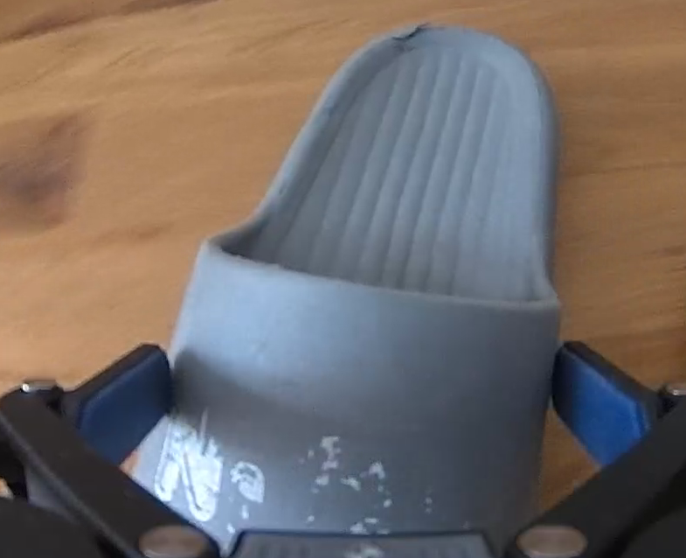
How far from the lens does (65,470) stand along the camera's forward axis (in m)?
0.08

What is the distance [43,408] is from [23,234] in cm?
22.1

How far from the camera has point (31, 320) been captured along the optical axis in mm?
260

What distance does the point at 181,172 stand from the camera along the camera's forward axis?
0.945 ft

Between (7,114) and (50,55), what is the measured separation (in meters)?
0.05

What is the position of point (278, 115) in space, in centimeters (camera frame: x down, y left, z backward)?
(-7.6, 3.1, -29.7)

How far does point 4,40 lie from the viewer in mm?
364

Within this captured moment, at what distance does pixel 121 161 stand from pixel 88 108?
50 mm

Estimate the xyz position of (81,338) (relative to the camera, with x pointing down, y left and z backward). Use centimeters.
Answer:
(2.6, 10.8, -25.3)

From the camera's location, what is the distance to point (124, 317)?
0.838ft

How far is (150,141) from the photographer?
0.986 ft

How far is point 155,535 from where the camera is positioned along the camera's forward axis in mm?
66

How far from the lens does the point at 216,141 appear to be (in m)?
0.29

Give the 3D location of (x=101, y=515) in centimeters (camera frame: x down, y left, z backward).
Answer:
(2.8, 2.8, -6.9)

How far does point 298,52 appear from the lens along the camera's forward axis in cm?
31.6
